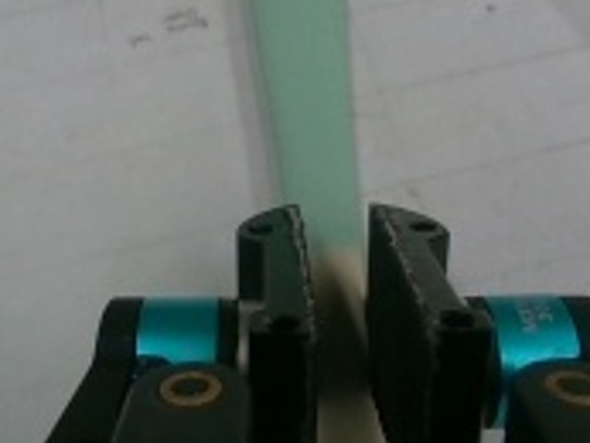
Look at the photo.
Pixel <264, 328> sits 7 centimetres from the camera.
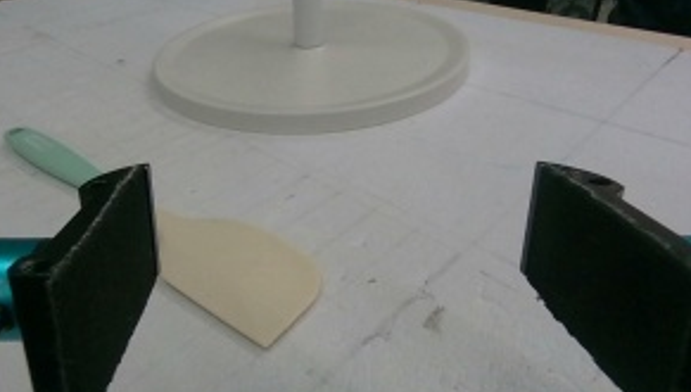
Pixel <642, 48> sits 35 centimetres from the camera.
